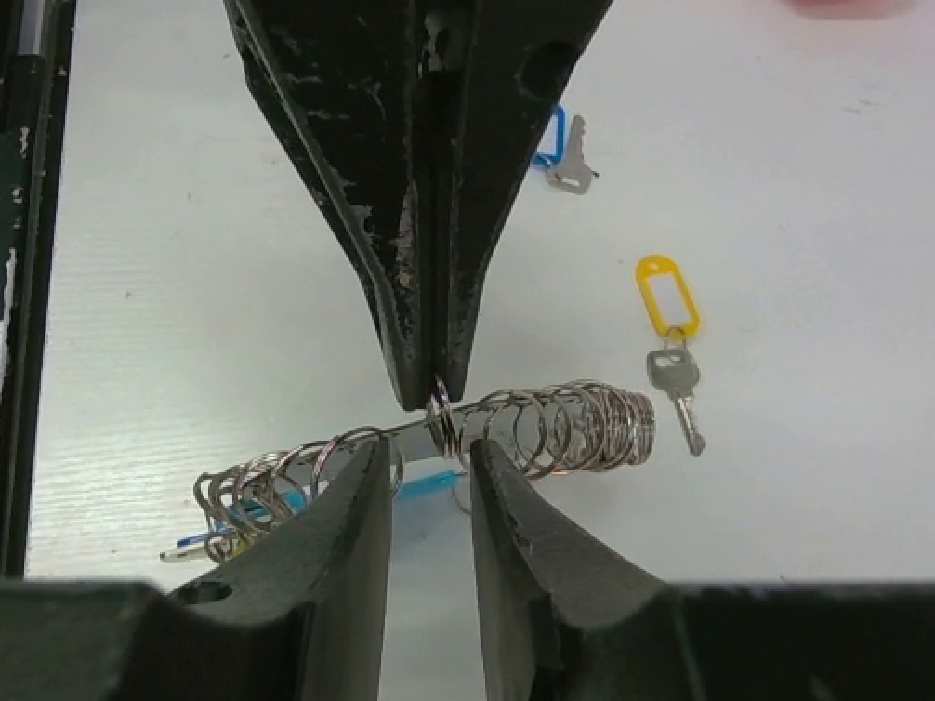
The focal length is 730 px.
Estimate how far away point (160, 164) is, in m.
0.350
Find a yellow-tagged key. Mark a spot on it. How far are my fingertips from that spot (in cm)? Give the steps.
Where the fingertips would meet: at (431, 452), depth ≈ 14.9 cm
Yellow-tagged key: at (670, 304), depth ≈ 35.7 cm
Forward = object depth - fingertip depth = 35.7 - 14.9 = 20.8 cm
Right of the fingertips ≈ 11.5 cm
Down from the fingertips ≈ -5.0 cm
Total distance = √(forward² + right² + down²) = √(20.8² + 11.5² + (-5.0)²) = 24.3 cm
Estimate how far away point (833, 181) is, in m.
0.408
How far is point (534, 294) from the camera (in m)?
0.349
